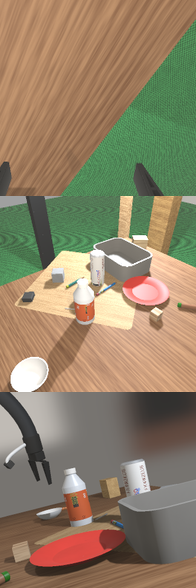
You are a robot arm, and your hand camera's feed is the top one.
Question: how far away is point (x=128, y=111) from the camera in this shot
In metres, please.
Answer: 1.544

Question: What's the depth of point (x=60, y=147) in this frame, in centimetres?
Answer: 29.3

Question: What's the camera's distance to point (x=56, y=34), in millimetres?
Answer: 201

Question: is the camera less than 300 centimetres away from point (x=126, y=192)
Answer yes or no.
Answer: Yes

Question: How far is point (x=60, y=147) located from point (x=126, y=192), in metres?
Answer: 2.209

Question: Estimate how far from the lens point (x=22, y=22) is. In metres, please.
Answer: 0.184

